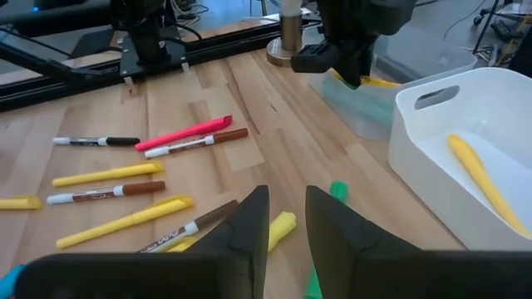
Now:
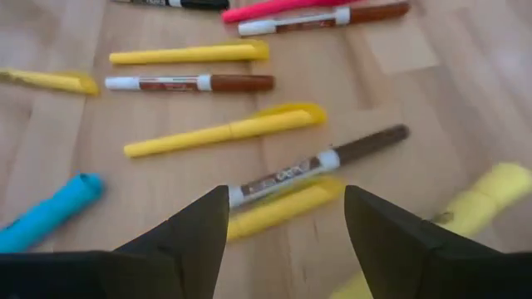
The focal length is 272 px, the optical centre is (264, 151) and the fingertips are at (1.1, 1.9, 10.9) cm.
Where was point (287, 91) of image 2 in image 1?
[172, 189]
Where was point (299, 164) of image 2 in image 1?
[172, 232]
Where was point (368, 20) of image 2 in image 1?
[227, 140]
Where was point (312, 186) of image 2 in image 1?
[179, 244]
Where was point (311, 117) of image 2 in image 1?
[184, 203]
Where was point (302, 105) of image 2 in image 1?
[178, 196]
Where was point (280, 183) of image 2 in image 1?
[160, 246]
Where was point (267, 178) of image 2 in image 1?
[151, 244]
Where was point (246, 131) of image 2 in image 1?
[143, 218]
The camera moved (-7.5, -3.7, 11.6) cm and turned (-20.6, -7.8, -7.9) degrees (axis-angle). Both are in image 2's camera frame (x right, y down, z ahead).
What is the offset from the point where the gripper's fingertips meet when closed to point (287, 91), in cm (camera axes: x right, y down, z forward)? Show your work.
Same point in image 1: (172, 189)
Lens distortion: small
With the camera's turn undone = (172, 189) rotated by (20.6, 7.8, 7.9) degrees = (213, 80)
Disparity in x = 213 − 287 = -74 px
Pixels from centre = 213 − 264 = -51 px
Depth = (focal length × move right − pixels from centre × move ahead) / disparity = (272 × (-7.5) − (-51) × 11.6) / (-74) = (-2040 − (-591.6)) / (-74) = -1448.4 / (-74) = 19.6 cm
Right of the camera = (x − centre x) × depth / focal length = (287 − 264) × 19.6 / 272 = 1.7 cm
Down from the camera = (y − centre y) × depth / focal length = (91 − 151) × 19.6 / 272 = -4.3 cm
From the fingertips = (right, down, depth) − fingertips = (1.7, -4.3, 19.6) − (1.1, 1.9, 10.9) = (0.6, -6.2, 8.7) cm
If I closed now, would that point be between the fingertips? no
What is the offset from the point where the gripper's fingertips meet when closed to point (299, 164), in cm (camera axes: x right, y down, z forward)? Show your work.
Same point in image 1: (172, 232)
Lens distortion: small
With the camera's turn undone = (172, 232) rotated by (20.6, 7.8, 7.9) degrees = (211, 121)
Disparity in x = 211 − 299 = -88 px
Pixels from centre = 211 − 264 = -53 px
Depth = (focal length × move right − pixels from centre × move ahead) / disparity = (272 × (-7.5) − (-53) × 11.6) / (-88) = (-2040 − (-614.8)) / (-88) = -1425.2 / (-88) = 16.2 cm
Right of the camera = (x − centre x) × depth / focal length = (299 − 264) × 16.2 / 272 = 2.1 cm
Down from the camera = (y − centre y) × depth / focal length = (164 − 151) × 16.2 / 272 = 0.8 cm
From the fingertips = (right, down, depth) − fingertips = (2.1, 0.8, 16.2) − (1.1, 1.9, 10.9) = (1.0, -1.1, 5.3) cm
If I closed now, would that point be between the fingertips? no
